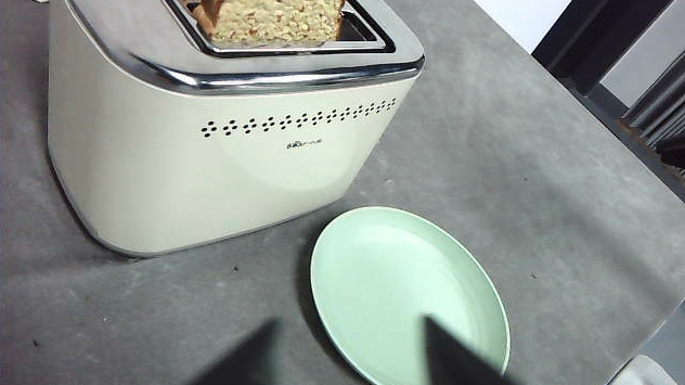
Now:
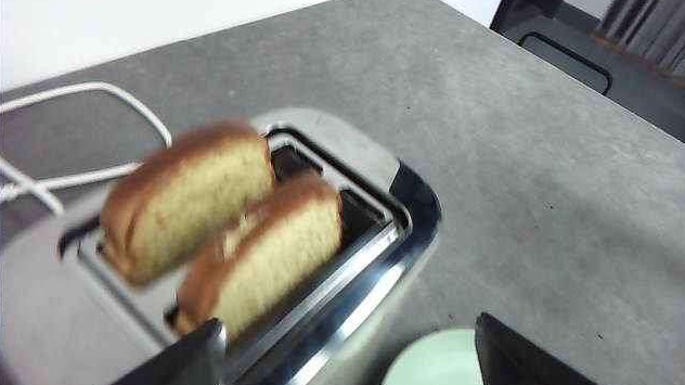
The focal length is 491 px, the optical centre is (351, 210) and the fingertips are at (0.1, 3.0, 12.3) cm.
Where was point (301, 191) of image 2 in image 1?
out of view
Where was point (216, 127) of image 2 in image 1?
out of view
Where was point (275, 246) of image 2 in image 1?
out of view
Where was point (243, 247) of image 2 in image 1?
out of view
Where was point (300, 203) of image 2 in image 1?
out of view
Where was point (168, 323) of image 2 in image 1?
[188, 9]
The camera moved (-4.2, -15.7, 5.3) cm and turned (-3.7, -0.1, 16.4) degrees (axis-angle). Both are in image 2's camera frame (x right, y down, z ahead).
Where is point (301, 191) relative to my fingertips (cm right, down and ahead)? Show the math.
In image 1: out of view, so can't triangulate
Depth: about 24.7 cm
Right of the camera = (x - centre x) * depth / focal length = (301 - 351) * 24.7 / 491 = -2.5 cm
Down from the camera = (y - centre y) * depth / focal length = (191 - 210) * 24.7 / 491 = -1.0 cm
From the fingertips = (right, down, depth) - fingertips = (-2.5, -1.0, 24.7) - (0.1, 3.0, 12.3) = (-2.6, -4.0, 12.4) cm
Between the fingers? no
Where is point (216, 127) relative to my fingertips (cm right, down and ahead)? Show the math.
In image 1: out of view, so can't triangulate
Depth: about 26.6 cm
Right of the camera = (x - centre x) * depth / focal length = (216 - 351) * 26.6 / 491 = -7.3 cm
Down from the camera = (y - centre y) * depth / focal length = (127 - 210) * 26.6 / 491 = -4.5 cm
From the fingertips = (right, down, depth) - fingertips = (-7.3, -4.5, 26.6) - (0.1, 3.0, 12.3) = (-7.4, -7.5, 14.3) cm
Between the fingers? no
